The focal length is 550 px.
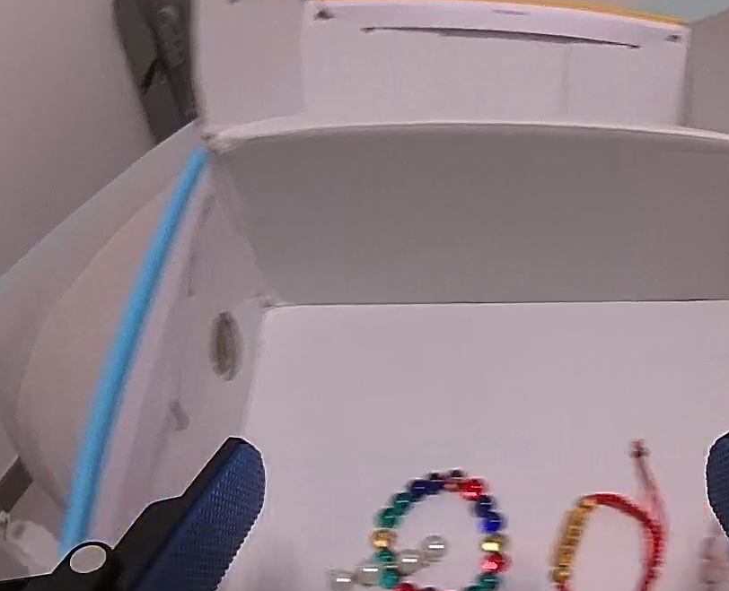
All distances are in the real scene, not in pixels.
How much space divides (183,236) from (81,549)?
16.2 centimetres

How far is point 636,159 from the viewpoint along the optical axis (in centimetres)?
23.3

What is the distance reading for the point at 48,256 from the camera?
0.440m

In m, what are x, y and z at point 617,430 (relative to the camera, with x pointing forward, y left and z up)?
(0.254, -0.127, -0.070)

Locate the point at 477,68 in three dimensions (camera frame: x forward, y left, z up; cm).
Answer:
(43.0, -8.8, 19.2)

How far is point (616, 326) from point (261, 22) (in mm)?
291

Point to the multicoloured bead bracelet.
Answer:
[445, 540]

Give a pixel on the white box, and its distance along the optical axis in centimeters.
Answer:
(488, 208), 26.5 centimeters

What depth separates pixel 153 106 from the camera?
0.772m

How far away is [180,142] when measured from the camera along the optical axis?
537 mm

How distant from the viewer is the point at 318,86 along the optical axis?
0.450 metres

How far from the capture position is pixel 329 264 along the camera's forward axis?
304mm

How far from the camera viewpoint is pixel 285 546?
0.791 ft

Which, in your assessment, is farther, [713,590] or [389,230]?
[389,230]

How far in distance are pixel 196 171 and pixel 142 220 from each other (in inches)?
6.97

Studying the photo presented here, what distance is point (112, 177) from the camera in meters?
0.840

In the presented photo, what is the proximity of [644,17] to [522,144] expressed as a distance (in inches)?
11.71

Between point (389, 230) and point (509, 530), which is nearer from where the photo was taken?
point (509, 530)

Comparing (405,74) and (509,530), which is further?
(405,74)
